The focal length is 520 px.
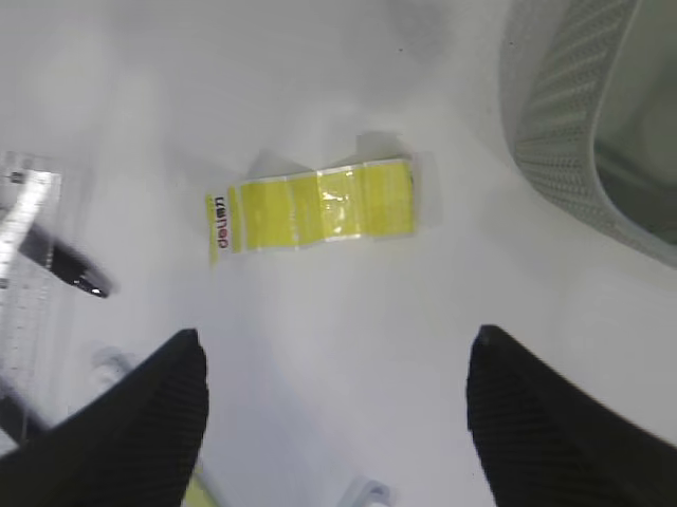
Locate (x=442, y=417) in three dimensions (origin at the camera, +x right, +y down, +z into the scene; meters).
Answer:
(0.057, 0.104, 0.293)

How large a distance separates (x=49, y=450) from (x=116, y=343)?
8.34 inches

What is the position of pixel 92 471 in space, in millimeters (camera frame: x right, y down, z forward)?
(-31, 30, 66)

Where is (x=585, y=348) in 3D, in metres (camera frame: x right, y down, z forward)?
(0.139, 0.065, 0.298)

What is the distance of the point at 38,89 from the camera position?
0.832 ft

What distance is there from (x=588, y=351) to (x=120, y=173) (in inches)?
10.73

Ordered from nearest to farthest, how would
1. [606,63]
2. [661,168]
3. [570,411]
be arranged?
[570,411] < [606,63] < [661,168]

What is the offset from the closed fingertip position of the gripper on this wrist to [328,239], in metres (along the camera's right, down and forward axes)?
(-0.005, -0.022, 0.153)

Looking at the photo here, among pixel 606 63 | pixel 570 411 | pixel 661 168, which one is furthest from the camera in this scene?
pixel 661 168

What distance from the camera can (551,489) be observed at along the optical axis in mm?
79

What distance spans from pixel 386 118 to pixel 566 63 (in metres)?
0.088

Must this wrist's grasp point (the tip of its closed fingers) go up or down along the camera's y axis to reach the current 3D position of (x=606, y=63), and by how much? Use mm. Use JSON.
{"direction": "up", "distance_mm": 88}

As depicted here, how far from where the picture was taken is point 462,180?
28.1 cm

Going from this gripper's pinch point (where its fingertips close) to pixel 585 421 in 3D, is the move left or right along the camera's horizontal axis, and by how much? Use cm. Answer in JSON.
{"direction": "right", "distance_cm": 3.8}

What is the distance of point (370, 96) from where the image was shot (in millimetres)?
271

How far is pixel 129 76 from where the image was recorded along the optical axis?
25.8cm

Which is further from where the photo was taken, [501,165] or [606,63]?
[501,165]

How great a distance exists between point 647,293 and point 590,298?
34 mm

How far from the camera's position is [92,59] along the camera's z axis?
0.837 feet

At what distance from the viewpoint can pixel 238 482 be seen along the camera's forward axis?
28.3cm

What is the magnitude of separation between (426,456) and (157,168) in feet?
0.704

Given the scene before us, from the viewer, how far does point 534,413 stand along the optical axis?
86 millimetres

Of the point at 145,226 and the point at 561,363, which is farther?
the point at 561,363

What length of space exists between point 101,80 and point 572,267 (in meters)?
0.267

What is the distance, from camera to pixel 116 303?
0.873 ft

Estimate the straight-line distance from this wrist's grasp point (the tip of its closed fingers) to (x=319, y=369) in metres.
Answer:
0.168

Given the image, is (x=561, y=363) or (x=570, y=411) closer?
(x=570, y=411)
